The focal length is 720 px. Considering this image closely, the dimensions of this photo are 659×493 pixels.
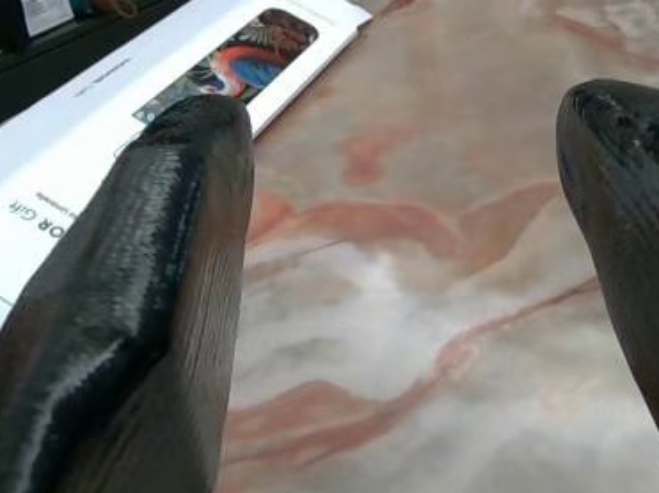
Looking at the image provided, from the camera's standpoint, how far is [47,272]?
2.53 inches

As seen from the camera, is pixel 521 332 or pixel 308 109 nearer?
pixel 521 332

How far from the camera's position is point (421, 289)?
0.232 m

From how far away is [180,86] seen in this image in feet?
1.085

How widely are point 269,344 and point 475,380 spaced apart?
6.4 centimetres

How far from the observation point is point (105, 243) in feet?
0.206

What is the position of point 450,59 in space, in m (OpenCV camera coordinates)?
(0.061, -0.096, 0.362)

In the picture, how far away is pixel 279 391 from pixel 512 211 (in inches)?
4.08

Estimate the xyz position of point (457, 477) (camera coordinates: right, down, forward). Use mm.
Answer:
(30, 55, 178)

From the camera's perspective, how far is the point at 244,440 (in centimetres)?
19.9

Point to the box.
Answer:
(128, 132)

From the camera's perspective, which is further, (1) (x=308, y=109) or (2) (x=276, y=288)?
(1) (x=308, y=109)

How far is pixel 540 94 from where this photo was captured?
314mm

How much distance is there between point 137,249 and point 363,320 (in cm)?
16.8

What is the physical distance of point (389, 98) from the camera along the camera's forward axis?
1.121 ft

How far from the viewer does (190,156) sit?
0.072 meters
